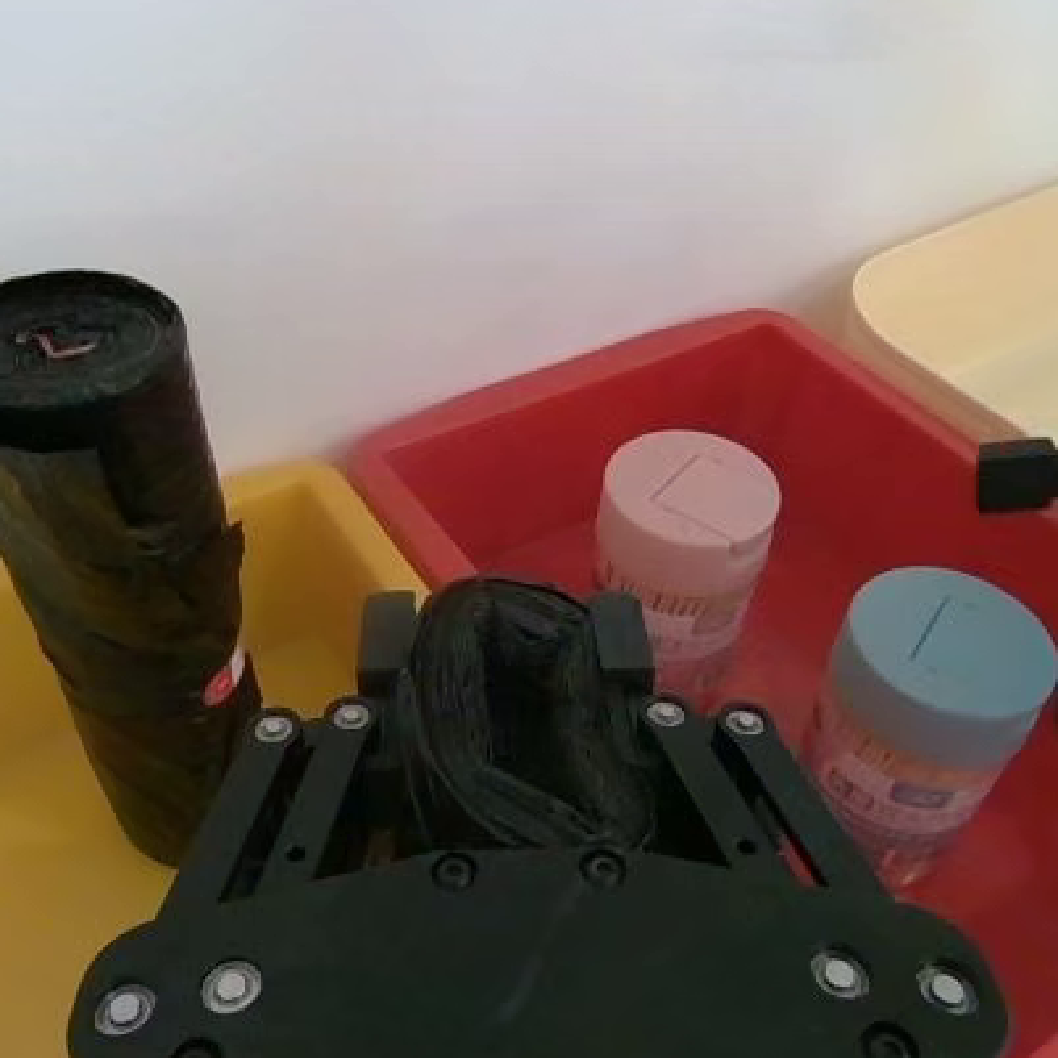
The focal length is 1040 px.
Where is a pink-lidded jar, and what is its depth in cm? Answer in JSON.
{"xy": [685, 527], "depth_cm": 28.9}
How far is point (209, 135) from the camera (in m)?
0.243
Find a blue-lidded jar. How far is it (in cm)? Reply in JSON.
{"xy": [938, 701], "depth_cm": 24.4}
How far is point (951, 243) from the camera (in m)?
0.438
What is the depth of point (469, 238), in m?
0.308
